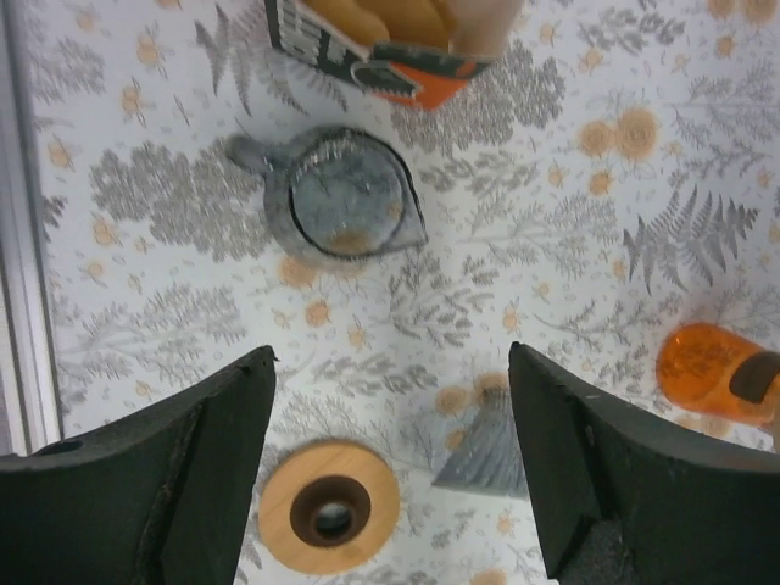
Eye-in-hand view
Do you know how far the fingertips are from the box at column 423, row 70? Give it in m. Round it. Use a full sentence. The box at column 423, row 70 sits 0.20 metres from the gripper's fingertips.
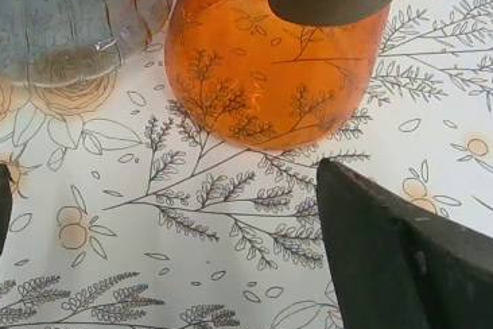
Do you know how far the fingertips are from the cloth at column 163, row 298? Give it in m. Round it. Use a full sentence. The cloth at column 163, row 298 sits 0.07 metres from the gripper's fingertips.
